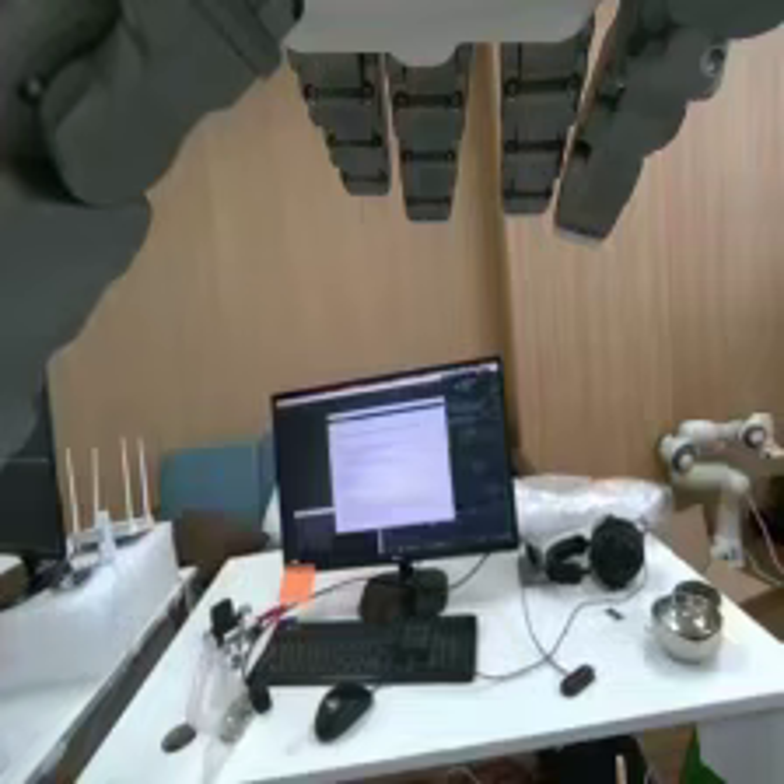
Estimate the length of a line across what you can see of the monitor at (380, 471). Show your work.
Real size ≈ 53.7 cm
Edge pixels: (277, 481), (507, 460)
Size in the image = √((507 - 277)² + (481 - 460)²) = 231 px
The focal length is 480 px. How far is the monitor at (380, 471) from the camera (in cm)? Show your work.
Depth = focal length · real size / size in the image = 480 · 53.7 / 231 = 111.6 cm
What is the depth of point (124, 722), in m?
0.89
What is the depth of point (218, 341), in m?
2.82
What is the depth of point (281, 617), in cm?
114.3
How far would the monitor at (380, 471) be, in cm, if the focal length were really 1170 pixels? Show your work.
Depth = focal length · real size / size in the image = 1170 · 53.7 / 231 = 272.0 cm
